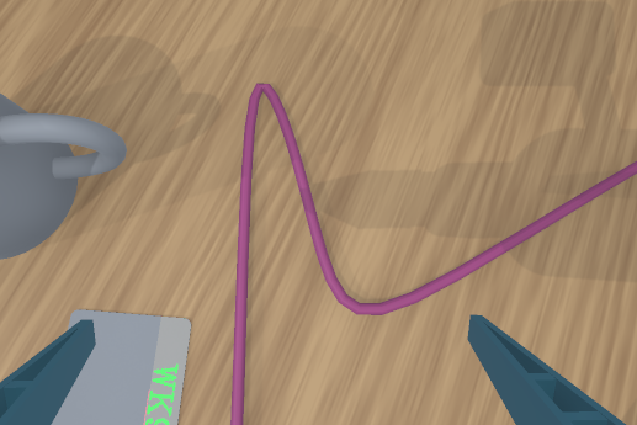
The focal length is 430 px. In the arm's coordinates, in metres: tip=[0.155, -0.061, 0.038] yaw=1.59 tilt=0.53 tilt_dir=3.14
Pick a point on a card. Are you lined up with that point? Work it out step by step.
Card: pixel (125, 386)
Going straight down, the gripper lands at: (280, 308)
Gap right in the picture ≈ -0.067 m
Gap up in the picture ≈ -0.032 m
Picture right, in the arm's axes = (cos(yaw), sin(yaw)) = (cos(1.59), sin(1.59)) = (-0.019, 1.000)
Picture up, in the arm's axes = (-sin(yaw), cos(yaw)) = (-1.000, -0.019)
Move = gap right × picture right + gap up × picture up = -0.067 × (-0.019, 1.000) + (-0.032) × (-1.000, -0.019) = (0.033, -0.066) m
New position = tip + move = (0.155, -0.061) + (0.033, -0.066) = (0.188, -0.127) m
Distance to move = √(0.033² + (-0.066)²) = 0.074 m
Lined up (within 0.02 m)? 0.074 ≥ 0.02, so no
